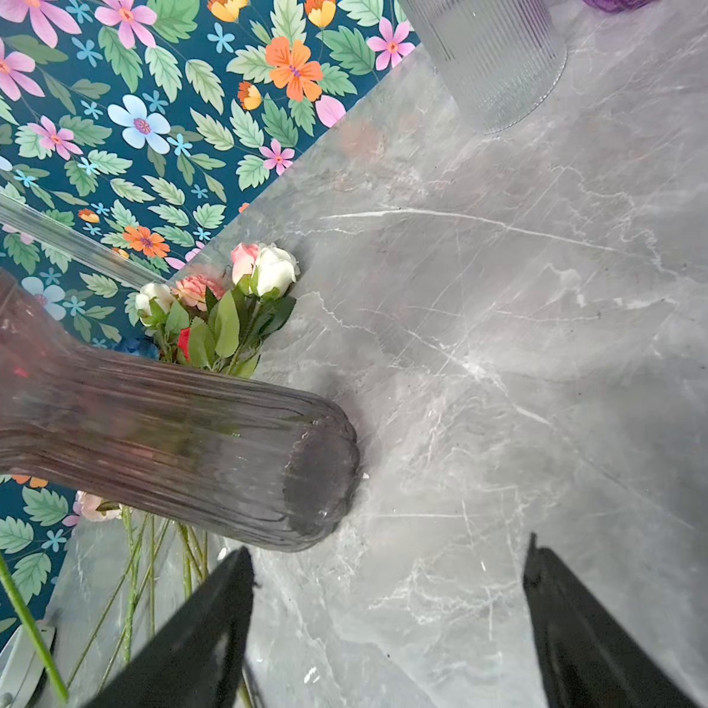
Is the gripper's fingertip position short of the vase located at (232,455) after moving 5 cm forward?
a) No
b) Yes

b

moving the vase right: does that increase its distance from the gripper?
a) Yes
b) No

b

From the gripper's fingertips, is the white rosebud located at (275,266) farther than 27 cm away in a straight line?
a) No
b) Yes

b

